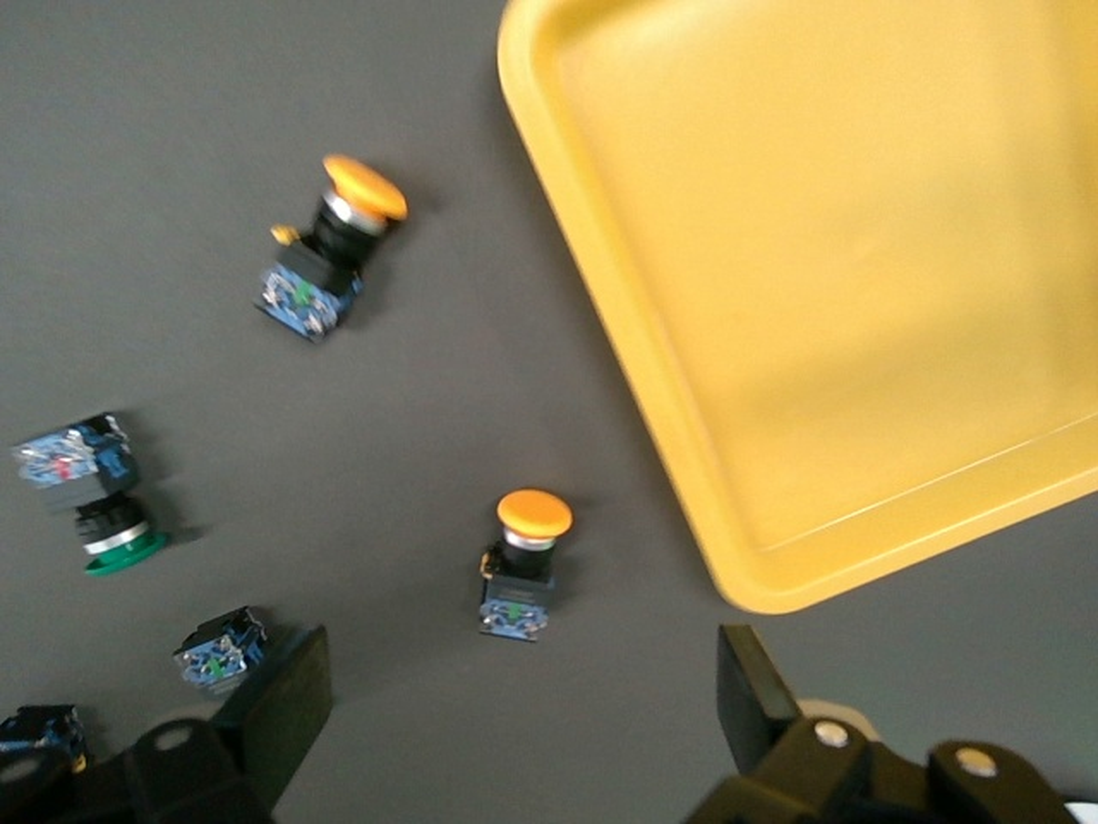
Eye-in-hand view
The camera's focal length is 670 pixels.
**To grasp the yellow-capped button located at (x=532, y=514), what opening width is needed? Give it in mm. No need to be exact.**
40 millimeters

